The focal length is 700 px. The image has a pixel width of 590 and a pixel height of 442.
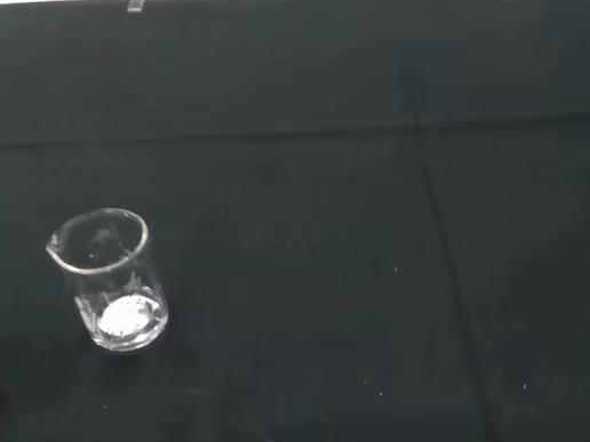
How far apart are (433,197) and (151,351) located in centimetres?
30.7

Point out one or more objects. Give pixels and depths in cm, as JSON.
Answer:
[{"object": "cloth", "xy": [412, 252], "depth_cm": 62.8}]

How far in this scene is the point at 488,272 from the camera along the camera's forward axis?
606mm

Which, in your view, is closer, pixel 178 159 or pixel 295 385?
pixel 295 385

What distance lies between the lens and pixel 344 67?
0.865 m

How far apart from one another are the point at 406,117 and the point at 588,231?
24.2 cm

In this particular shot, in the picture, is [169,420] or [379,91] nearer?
[169,420]

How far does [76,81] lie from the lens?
86.5cm

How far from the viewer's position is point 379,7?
0.978m

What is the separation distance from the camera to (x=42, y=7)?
1015mm

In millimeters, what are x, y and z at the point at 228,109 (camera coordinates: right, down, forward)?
(-77, -129, 811)

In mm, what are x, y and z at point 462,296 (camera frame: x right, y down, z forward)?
(142, 64, 587)

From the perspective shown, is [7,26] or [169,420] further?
[7,26]

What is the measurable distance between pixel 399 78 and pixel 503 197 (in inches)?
9.34

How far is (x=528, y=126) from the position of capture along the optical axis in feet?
2.496

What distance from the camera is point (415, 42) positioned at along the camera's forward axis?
0.903 m

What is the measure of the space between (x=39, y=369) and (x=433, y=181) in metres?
0.401

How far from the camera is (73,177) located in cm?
73.0
